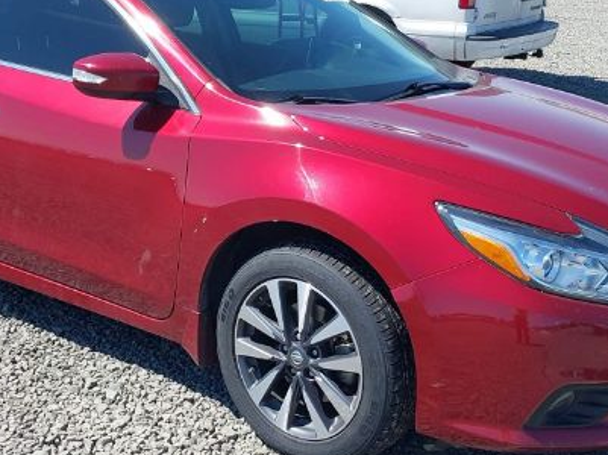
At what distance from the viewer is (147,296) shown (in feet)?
12.2

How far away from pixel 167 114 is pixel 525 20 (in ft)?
22.0

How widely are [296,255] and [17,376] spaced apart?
1400 millimetres

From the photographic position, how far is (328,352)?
3.33 metres

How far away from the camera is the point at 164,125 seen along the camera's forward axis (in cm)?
362

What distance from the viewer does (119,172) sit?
3683 mm

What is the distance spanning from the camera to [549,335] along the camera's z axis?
299 centimetres

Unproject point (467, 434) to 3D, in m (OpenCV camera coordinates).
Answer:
(0.49, 0.62, 3.15)

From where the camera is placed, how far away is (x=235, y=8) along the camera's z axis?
13.7ft

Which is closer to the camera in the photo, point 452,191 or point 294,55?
point 452,191

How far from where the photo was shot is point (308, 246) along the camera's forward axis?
11.0ft

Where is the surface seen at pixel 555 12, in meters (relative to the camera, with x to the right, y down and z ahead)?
(4.43, -3.79, 18.41)

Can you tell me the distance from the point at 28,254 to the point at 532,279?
6.65ft

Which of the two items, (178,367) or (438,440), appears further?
(178,367)

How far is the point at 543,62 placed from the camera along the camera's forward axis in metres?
12.5

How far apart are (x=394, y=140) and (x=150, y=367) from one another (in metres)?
1.49

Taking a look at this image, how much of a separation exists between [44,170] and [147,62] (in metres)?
0.64

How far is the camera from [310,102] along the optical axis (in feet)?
12.1

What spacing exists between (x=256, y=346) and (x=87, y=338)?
1.19 meters

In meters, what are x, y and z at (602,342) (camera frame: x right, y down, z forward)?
(0.85, 0.33, 3.01)
